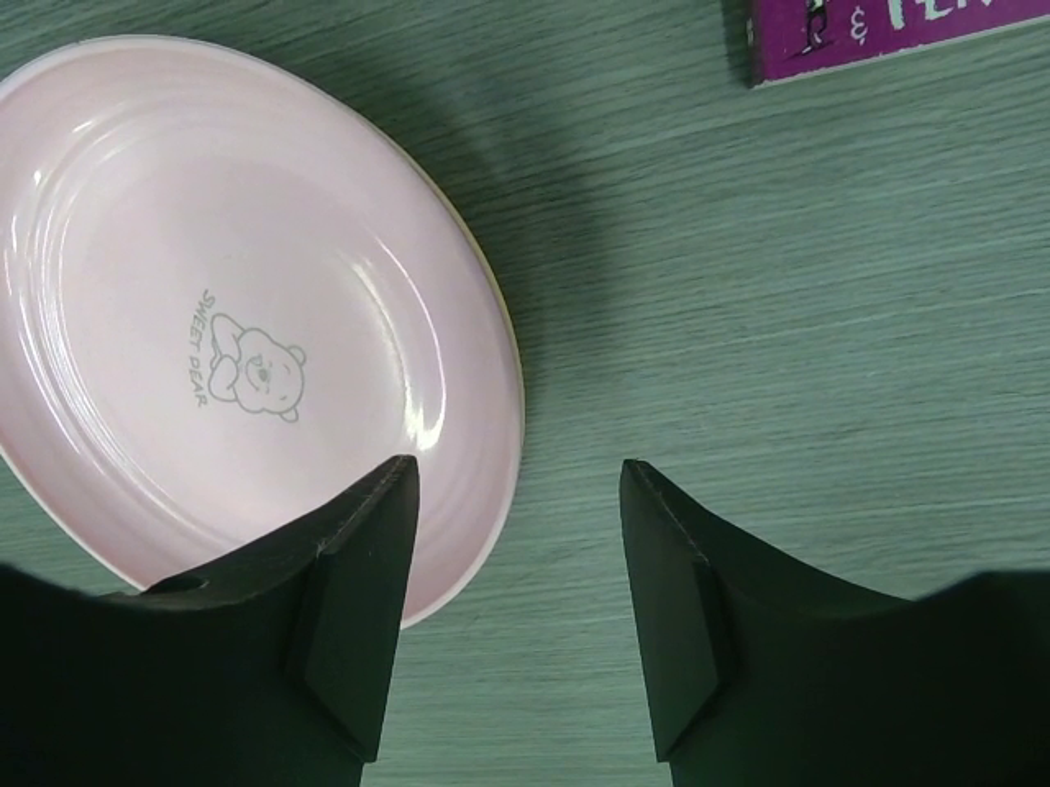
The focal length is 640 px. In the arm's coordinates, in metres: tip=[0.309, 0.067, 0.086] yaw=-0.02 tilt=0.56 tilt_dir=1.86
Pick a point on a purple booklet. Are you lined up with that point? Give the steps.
Purple booklet: at (804, 36)
Where the gripper would land: (558, 377)
Offset right in the image: about 0.059 m
Offset up in the image: about 0.097 m
Image right, in the arm's axes = (cos(yaw), sin(yaw)) = (cos(-0.02), sin(-0.02)) = (1.000, -0.020)
Image up, in the arm's axes = (-sin(yaw), cos(yaw)) = (0.020, 1.000)
Move = offset right * image right + offset up * image up = 0.059 * (1.000, -0.020) + 0.097 * (0.020, 1.000) = (0.061, 0.096) m
Goal = tip + move = (0.309, 0.067) + (0.061, 0.096) = (0.370, 0.163) m
Length of the move = sqrt(0.061^2 + 0.096^2) = 0.114 m
Lined up (within 0.02 m)? 0.114 >= 0.02, so no
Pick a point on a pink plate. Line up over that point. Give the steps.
Pink plate: at (250, 307)
Where the gripper would land: (558, 377)
Offset right in the image: about -0.101 m
Offset up in the image: about 0.023 m
Image right, in the arm's axes = (cos(yaw), sin(yaw)) = (cos(-0.02), sin(-0.02)) = (1.000, -0.020)
Image up, in the arm's axes = (-sin(yaw), cos(yaw)) = (0.020, 1.000)
Move = offset right * image right + offset up * image up = -0.101 * (1.000, -0.020) + 0.023 * (0.020, 1.000) = (-0.101, 0.025) m
Goal = tip + move = (0.309, 0.067) + (-0.101, 0.025) = (0.208, 0.092) m
Length of the move = sqrt((-0.101)^2 + 0.025^2) = 0.104 m
Already lined up (within 0.02 m)? 0.104 >= 0.02, so no
